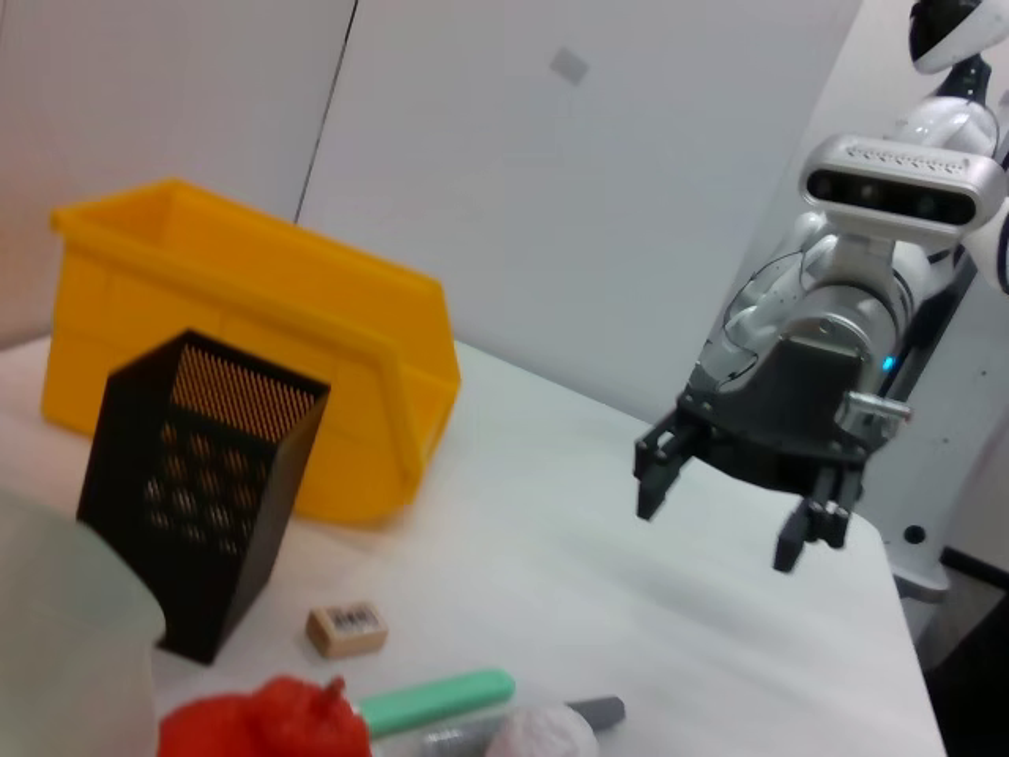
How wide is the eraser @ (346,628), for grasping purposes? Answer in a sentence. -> The true width of the eraser @ (346,628) is 2.4cm.
